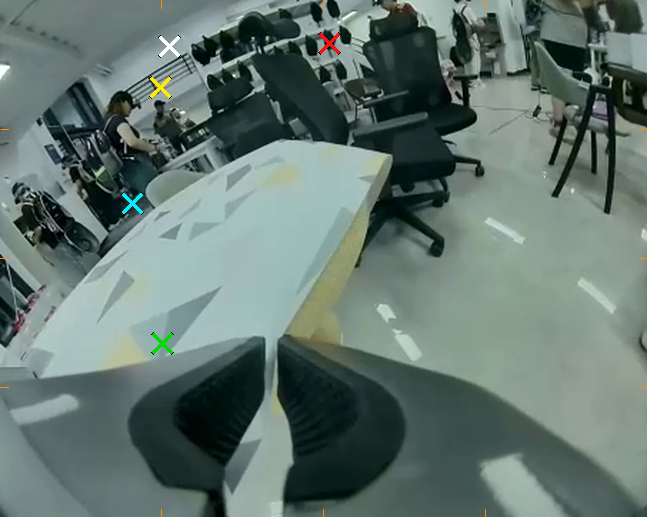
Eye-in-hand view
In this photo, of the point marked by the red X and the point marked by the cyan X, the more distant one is the point marked by the cyan X.
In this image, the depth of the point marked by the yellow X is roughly 4.8 m.
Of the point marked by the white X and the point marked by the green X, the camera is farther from the point marked by the white X.
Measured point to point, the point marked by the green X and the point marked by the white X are 9.5 m apart.
